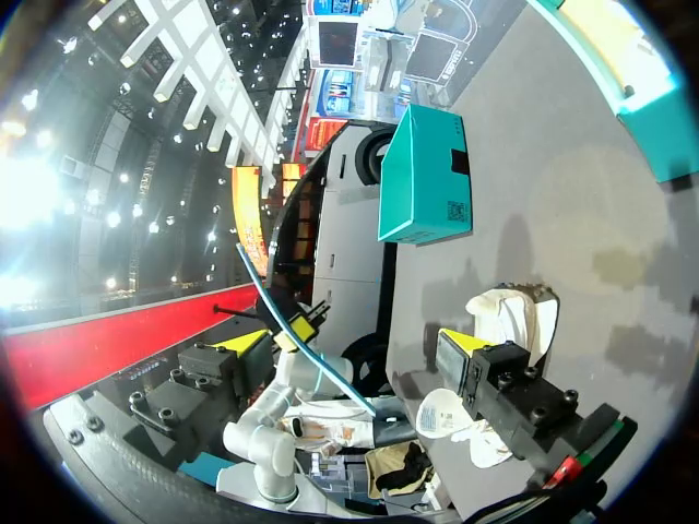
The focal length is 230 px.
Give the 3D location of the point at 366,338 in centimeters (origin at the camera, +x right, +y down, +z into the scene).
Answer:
(14.4, 106.2, 268.6)

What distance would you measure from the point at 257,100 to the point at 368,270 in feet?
22.83

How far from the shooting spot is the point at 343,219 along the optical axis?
8.979 ft

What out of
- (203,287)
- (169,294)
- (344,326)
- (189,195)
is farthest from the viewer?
(203,287)

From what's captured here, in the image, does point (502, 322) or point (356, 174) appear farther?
point (356, 174)

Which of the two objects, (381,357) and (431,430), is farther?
(381,357)

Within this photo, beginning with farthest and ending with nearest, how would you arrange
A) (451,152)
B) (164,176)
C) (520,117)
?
1. (164,176)
2. (451,152)
3. (520,117)

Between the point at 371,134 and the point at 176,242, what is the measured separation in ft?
16.96

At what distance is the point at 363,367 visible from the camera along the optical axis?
267.9 cm

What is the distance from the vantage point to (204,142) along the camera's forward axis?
4.83m

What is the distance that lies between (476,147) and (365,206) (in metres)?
2.38

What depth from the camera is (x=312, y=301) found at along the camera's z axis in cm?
267.4

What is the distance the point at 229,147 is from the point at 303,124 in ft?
7.83

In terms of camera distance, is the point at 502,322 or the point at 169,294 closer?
the point at 502,322

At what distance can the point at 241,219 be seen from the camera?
5.96 metres

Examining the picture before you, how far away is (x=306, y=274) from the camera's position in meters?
2.79

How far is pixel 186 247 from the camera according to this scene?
4.86 meters

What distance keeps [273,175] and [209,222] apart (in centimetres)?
232.7

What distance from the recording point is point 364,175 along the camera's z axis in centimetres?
274.0

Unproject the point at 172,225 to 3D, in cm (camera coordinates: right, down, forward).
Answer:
(-448.1, -64.8, 437.4)

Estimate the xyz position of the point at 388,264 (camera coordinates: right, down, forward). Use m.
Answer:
(0.403, 0.154, 2.765)

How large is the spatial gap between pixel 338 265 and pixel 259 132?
19.629 feet

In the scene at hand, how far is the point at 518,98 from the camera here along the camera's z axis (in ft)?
0.83
